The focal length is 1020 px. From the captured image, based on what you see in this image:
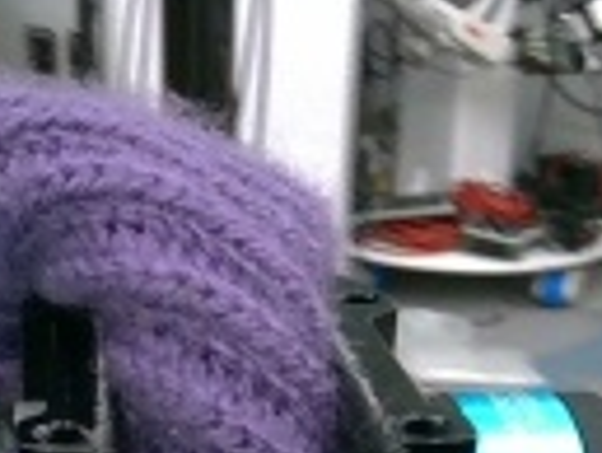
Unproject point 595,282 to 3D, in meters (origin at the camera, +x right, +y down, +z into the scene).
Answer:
(0.837, 0.173, 3.197)

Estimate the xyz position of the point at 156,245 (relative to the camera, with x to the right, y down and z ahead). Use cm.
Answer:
(-1.4, 0.2, 9.4)

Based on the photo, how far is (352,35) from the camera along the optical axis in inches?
98.98

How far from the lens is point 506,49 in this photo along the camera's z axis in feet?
9.474

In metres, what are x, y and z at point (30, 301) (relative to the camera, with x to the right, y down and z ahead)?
(-0.027, 0.007, 0.099)

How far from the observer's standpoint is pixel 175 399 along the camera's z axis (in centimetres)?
8.9

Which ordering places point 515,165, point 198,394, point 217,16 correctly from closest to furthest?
1. point 198,394
2. point 217,16
3. point 515,165

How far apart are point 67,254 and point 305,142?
7.926 ft

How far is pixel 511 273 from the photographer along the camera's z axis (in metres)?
2.907

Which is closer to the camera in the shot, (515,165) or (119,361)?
(119,361)

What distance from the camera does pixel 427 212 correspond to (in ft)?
10.110

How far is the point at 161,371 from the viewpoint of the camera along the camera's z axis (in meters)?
0.090

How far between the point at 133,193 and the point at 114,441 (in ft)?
0.077

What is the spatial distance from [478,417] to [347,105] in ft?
8.191

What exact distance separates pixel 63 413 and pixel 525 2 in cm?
315.1

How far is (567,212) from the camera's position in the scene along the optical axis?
316.0 cm

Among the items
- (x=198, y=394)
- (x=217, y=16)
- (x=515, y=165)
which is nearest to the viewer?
(x=198, y=394)

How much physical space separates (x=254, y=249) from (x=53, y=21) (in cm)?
224.6

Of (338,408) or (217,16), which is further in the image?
(217,16)

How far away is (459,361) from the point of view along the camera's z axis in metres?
2.594

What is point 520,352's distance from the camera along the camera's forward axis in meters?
2.655

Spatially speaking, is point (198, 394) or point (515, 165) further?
point (515, 165)
